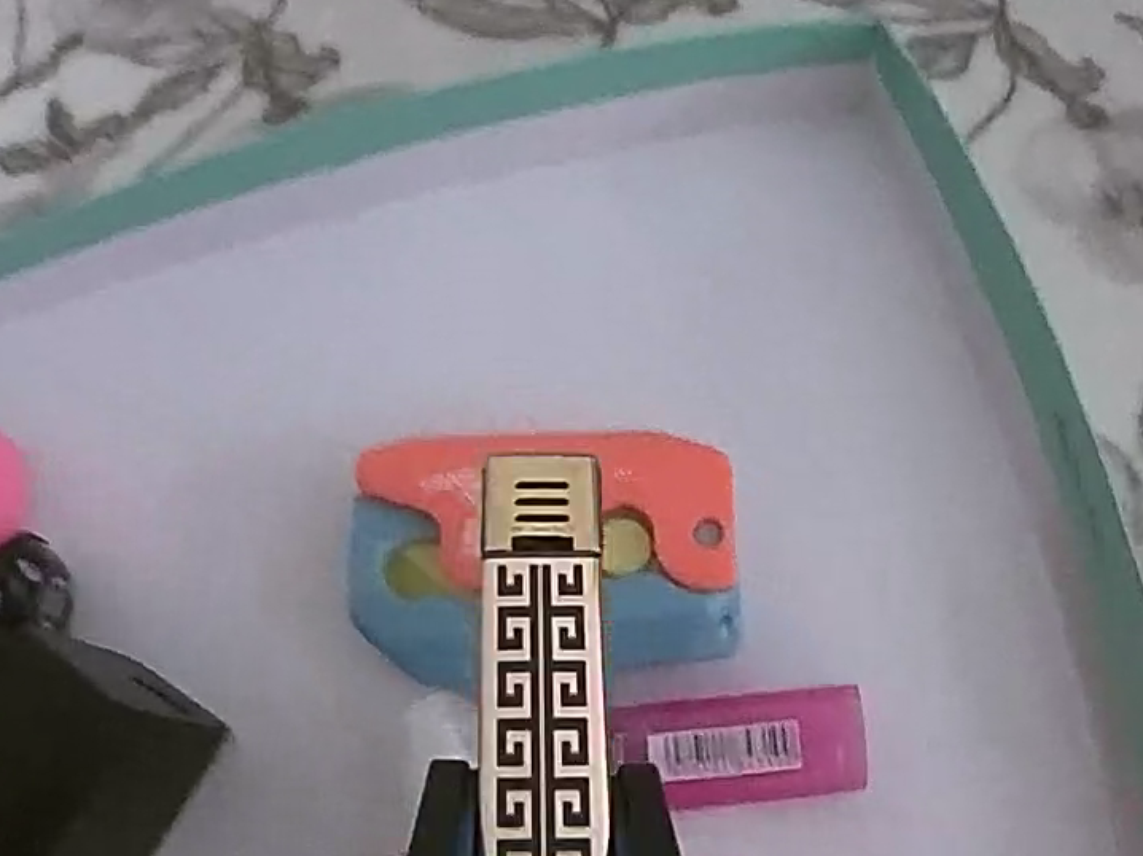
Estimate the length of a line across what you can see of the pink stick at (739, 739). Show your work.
Real size ~ 1.9 cm
Opposite edges: (736, 694), (745, 804)
Apparent size = sqrt((745 - 736)**2 + (804 - 694)**2) = 110 px
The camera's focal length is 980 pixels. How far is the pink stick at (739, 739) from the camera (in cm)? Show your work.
Distance from the camera = focal length * real size / apparent size = 980 * 1.9 / 110 = 16.9 cm
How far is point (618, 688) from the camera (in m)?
0.179
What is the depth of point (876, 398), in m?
0.191
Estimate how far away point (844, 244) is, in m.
0.204
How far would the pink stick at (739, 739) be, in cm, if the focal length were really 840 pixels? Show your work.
Distance from the camera = focal length * real size / apparent size = 840 * 1.9 / 110 = 14.5 cm
